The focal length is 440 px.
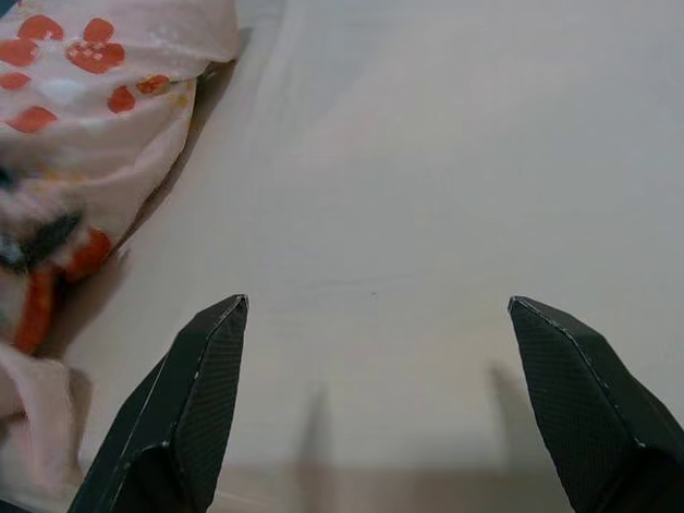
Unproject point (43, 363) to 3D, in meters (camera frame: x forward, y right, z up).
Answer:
(0.266, -0.179, -0.064)

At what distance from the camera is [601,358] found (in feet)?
0.260

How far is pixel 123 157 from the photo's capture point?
1.189 ft

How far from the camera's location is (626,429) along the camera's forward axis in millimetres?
67

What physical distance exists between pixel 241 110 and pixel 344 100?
0.409ft

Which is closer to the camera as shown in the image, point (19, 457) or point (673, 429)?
point (673, 429)

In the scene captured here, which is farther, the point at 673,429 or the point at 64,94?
the point at 64,94

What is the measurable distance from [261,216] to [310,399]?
0.525 feet

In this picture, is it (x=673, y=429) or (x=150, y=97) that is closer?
(x=673, y=429)

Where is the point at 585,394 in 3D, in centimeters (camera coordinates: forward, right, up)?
(7.7, 4.3, -2.4)

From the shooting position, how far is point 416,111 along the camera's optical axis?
12.14 inches

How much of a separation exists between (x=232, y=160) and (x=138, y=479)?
1.192ft

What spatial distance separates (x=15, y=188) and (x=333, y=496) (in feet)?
0.939

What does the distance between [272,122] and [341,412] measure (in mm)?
299

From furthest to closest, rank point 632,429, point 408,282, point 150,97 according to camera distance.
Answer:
point 150,97
point 408,282
point 632,429

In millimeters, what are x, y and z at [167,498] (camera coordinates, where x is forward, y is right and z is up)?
(69, -27, -37)

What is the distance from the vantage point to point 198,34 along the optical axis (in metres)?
0.452

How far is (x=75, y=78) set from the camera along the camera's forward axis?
0.362m

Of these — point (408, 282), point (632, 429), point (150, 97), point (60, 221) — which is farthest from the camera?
point (150, 97)

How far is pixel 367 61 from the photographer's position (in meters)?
0.410

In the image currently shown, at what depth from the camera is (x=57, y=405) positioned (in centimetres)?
26.0

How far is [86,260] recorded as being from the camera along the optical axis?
12.75 inches

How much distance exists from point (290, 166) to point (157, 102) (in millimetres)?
152
